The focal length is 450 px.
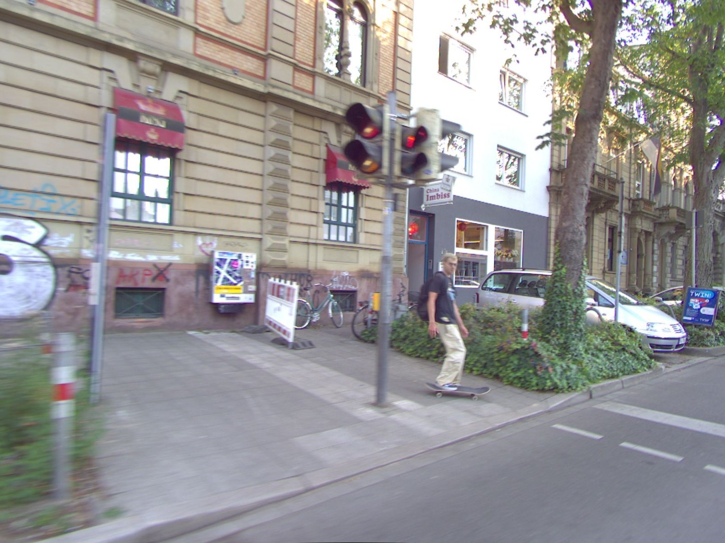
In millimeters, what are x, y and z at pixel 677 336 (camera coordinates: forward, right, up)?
(9149, 6391, -1270)

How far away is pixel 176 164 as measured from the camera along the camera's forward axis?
8.79m

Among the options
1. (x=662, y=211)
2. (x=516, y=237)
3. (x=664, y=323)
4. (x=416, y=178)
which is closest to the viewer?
(x=416, y=178)

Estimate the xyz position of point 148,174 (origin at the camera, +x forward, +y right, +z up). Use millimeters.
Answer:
(8561, -4125, 1805)

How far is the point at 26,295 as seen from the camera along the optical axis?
7.22 m

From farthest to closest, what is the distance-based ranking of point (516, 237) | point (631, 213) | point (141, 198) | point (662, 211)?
point (662, 211) > point (631, 213) > point (516, 237) > point (141, 198)

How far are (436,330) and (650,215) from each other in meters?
25.0

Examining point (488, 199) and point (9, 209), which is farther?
point (488, 199)

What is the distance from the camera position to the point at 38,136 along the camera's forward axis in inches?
291

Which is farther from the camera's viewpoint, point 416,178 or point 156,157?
point 156,157

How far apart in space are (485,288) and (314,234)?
182 inches

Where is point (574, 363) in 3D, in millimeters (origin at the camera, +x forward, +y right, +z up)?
(6623, 3123, -1311)

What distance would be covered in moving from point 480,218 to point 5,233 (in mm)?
13136

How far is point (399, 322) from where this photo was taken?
8.49 metres

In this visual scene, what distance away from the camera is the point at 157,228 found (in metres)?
8.56

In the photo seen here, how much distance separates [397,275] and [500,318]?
5.21 meters

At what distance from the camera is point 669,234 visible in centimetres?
2714

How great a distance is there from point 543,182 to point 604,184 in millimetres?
3316

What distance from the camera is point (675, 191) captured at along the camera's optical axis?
28.9 m

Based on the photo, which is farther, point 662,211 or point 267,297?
point 662,211

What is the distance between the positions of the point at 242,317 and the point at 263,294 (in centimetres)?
66

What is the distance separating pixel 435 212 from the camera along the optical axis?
1408 cm

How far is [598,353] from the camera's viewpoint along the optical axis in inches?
278
